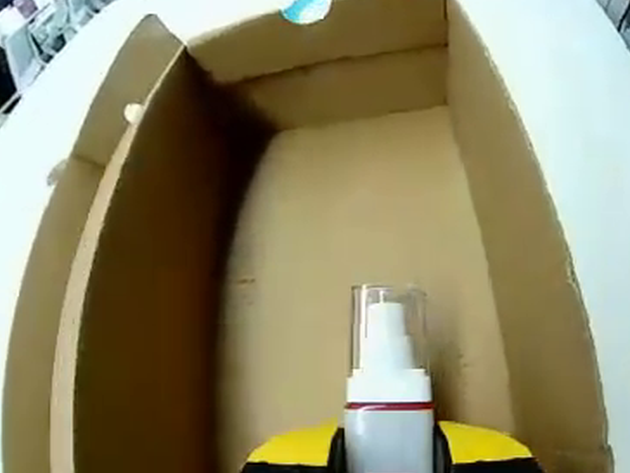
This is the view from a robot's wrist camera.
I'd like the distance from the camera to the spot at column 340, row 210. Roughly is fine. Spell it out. twenty-one centimetres
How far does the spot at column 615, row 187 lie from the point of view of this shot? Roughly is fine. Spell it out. seventeen centimetres
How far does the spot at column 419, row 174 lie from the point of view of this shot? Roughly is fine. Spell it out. twenty-one centimetres
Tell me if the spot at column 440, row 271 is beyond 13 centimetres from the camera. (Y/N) Y
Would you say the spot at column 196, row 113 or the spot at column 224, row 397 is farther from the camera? the spot at column 196, row 113
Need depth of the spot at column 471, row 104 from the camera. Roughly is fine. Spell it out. sixteen centimetres
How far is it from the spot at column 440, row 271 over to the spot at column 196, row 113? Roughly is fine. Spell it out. seventeen centimetres
